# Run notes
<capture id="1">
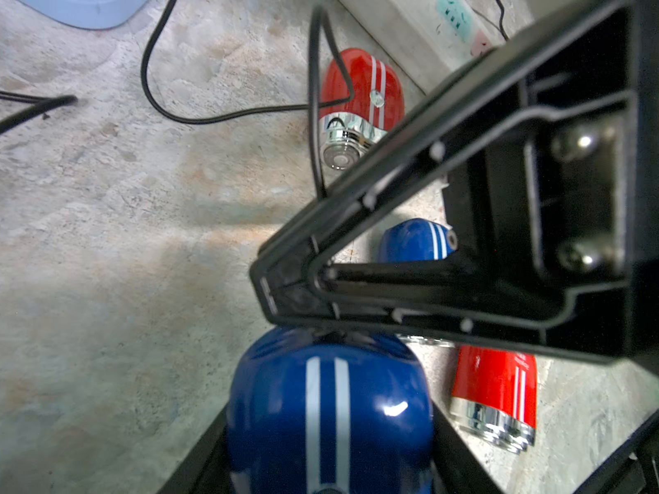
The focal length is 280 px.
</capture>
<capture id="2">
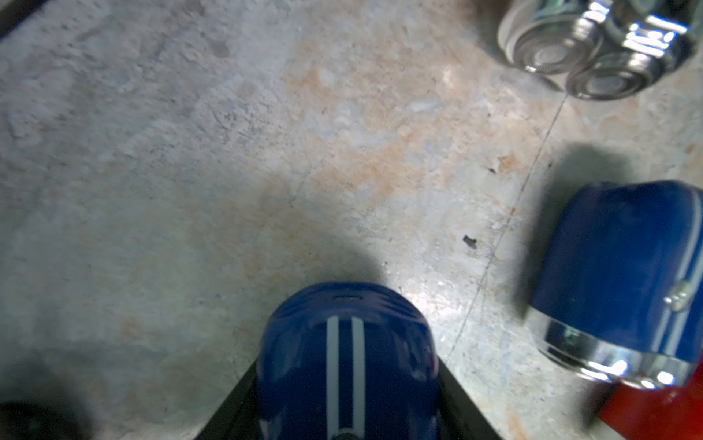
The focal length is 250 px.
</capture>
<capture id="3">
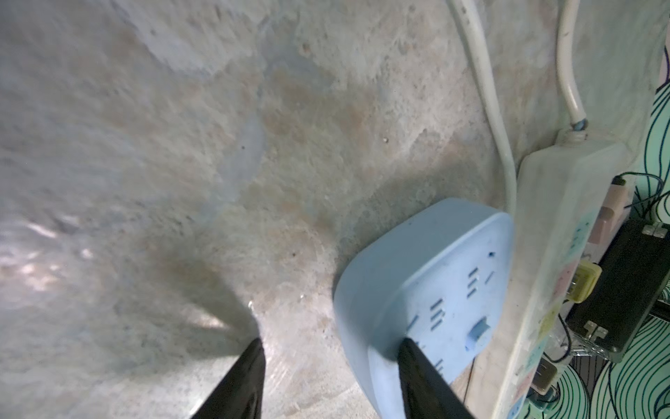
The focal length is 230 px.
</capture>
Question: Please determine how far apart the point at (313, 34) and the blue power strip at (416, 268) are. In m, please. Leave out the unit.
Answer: 0.083

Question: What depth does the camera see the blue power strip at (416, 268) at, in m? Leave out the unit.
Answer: 0.092

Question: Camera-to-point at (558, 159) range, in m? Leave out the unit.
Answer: 0.144

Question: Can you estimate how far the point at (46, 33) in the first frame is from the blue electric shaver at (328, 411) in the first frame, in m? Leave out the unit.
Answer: 0.182

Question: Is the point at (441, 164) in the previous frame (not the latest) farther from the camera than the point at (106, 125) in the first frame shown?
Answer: No

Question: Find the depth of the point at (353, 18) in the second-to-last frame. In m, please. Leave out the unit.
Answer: 0.083

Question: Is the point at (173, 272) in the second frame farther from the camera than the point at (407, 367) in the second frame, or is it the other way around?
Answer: point at (173, 272) in the second frame

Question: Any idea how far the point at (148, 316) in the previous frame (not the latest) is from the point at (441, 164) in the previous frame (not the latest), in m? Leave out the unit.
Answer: 0.119

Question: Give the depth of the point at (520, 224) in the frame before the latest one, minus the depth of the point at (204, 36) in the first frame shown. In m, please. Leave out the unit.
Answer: -0.050

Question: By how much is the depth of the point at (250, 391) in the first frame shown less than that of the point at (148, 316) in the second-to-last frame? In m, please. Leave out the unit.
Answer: 0.022

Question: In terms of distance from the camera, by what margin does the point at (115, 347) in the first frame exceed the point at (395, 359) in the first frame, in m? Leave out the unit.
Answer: 0.043

